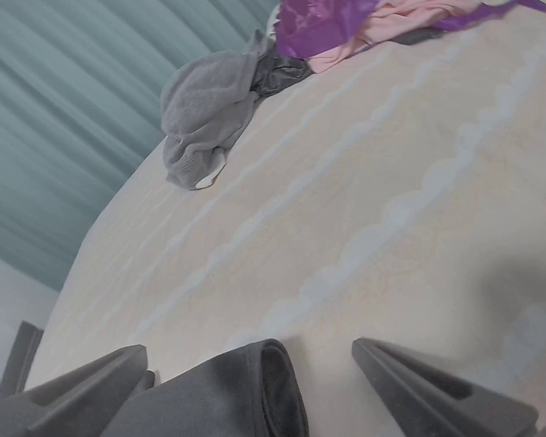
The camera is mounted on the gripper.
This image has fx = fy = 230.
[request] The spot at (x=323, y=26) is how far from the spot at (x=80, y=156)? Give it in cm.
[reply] about 167.9 cm
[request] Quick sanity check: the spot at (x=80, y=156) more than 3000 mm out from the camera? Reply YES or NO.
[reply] NO
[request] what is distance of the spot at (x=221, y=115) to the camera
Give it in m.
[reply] about 0.311 m
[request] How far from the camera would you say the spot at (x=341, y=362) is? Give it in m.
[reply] about 0.086 m
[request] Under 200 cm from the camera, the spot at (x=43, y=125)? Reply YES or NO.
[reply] YES
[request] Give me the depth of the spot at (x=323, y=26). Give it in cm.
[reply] about 24.1 cm
